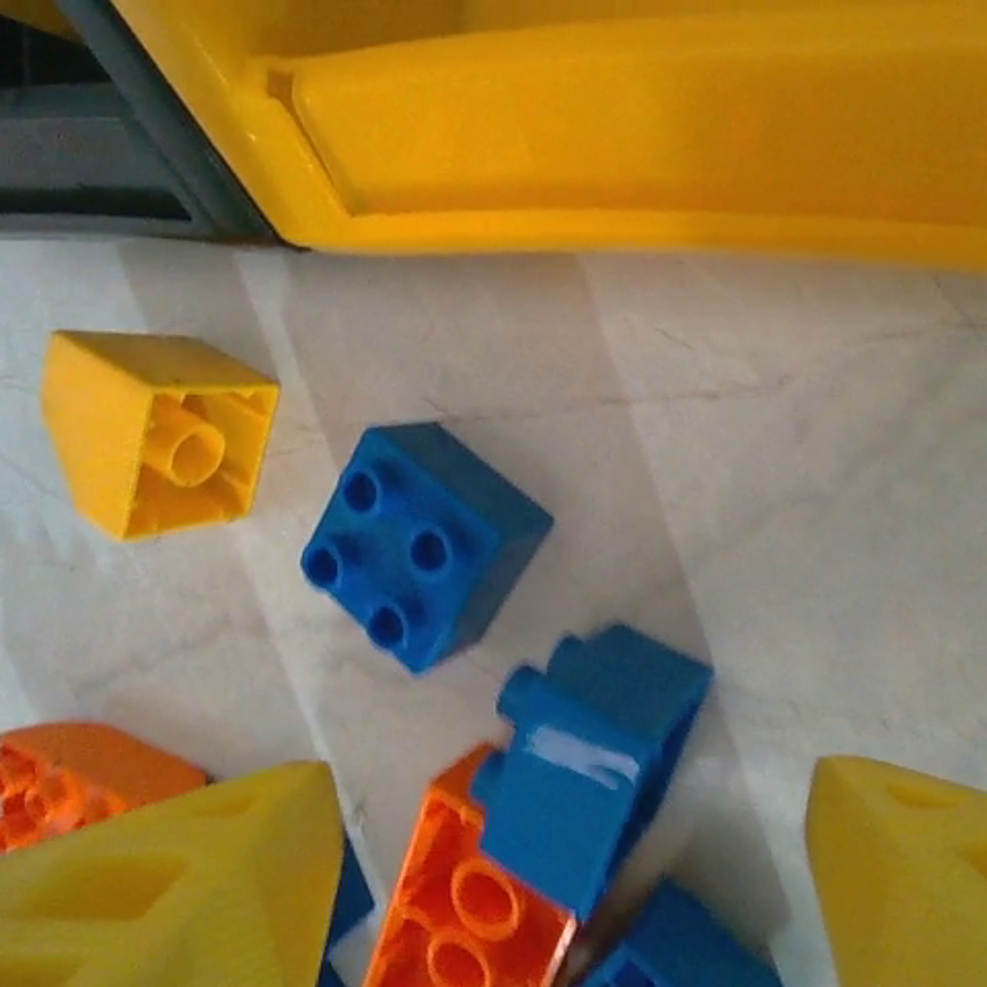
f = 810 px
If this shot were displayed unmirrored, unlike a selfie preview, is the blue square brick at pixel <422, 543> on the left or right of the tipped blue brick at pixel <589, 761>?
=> left
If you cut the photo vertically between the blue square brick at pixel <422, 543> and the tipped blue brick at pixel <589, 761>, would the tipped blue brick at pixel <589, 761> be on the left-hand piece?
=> no
